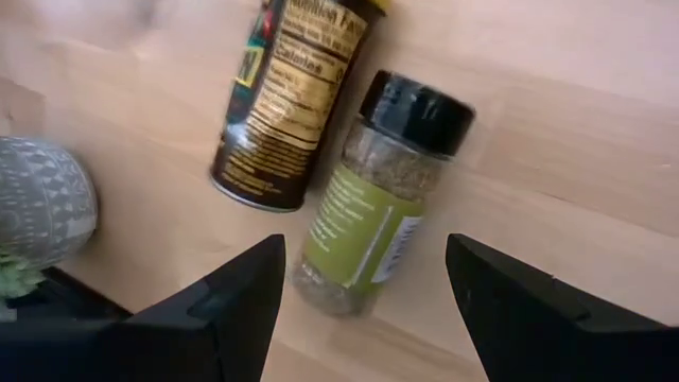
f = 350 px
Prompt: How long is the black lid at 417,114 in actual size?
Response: 4.2 cm

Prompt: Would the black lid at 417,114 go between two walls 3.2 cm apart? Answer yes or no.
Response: yes

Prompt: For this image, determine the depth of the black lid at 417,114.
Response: 12.8 cm

